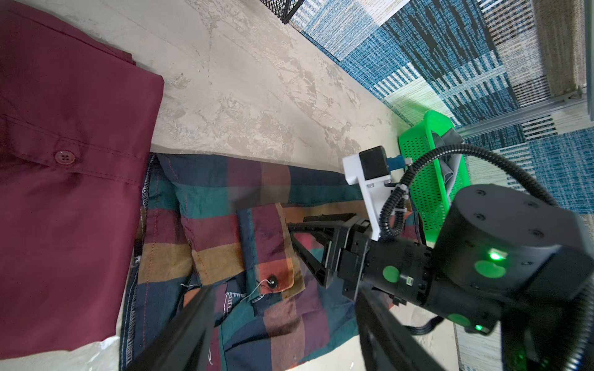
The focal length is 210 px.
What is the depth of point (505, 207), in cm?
14.9
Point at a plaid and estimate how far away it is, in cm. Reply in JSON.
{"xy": [223, 204], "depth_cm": 27.1}
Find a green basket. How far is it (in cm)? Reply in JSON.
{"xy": [415, 141], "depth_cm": 58.9}
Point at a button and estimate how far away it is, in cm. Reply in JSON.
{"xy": [65, 157], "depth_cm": 17.4}
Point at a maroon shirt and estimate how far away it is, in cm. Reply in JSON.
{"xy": [79, 101], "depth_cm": 18.6}
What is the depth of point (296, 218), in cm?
33.0
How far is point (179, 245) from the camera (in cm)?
23.3
